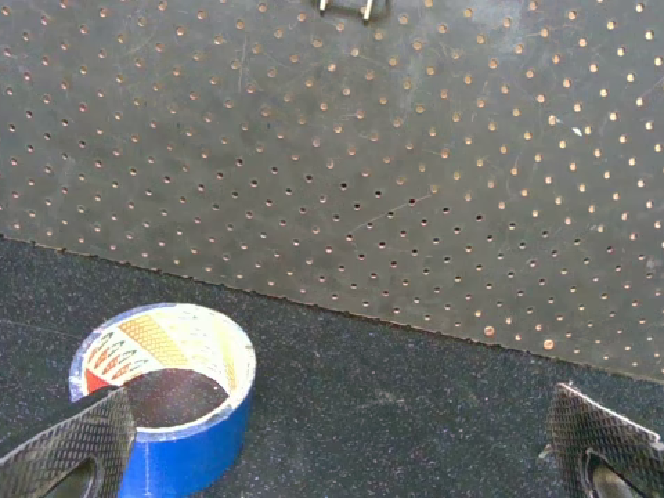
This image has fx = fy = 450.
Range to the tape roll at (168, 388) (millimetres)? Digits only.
285
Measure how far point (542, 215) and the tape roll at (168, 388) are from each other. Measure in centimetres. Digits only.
28.8
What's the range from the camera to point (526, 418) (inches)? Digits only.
12.7
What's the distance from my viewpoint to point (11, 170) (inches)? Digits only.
14.2
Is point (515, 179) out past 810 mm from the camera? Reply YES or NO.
NO
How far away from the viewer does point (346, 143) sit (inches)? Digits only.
12.8
